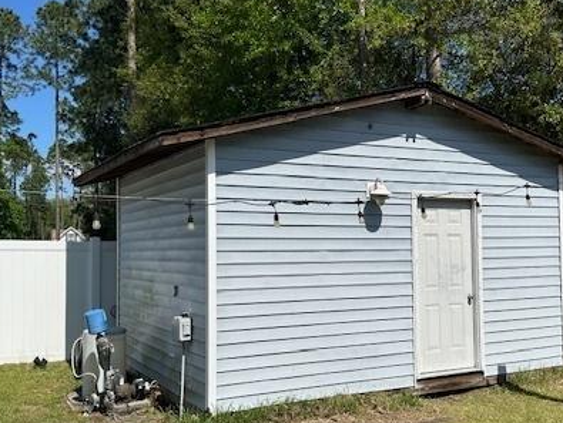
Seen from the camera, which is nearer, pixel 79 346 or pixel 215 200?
pixel 215 200

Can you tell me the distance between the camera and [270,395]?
20.5 feet

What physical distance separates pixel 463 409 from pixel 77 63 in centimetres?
2119

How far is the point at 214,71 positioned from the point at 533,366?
11830mm

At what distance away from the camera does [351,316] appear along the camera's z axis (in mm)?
6746

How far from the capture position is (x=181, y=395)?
6.33m

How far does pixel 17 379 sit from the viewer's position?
335 inches

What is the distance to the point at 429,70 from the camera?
13540 millimetres

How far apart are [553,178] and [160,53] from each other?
1378 centimetres

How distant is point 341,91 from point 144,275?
852 cm

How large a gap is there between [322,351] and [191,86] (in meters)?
12.2

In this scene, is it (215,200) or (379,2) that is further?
(379,2)

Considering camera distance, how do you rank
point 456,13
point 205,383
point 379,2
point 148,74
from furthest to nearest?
point 148,74 → point 379,2 → point 456,13 → point 205,383

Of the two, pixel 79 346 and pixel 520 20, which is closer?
pixel 79 346

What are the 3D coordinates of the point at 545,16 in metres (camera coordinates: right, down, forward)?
(4.62, -3.42, 11.46)

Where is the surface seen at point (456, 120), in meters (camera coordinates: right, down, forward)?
(2.03, -1.05, 7.56)

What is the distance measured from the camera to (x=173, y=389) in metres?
6.89

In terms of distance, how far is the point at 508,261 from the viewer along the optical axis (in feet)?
25.5

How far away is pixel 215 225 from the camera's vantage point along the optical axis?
6120 millimetres

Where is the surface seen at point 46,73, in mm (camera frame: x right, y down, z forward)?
(-13266, -7783, 37469)

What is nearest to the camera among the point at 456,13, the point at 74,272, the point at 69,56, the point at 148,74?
the point at 74,272

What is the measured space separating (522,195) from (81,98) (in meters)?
20.6

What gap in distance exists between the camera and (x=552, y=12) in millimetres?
11708
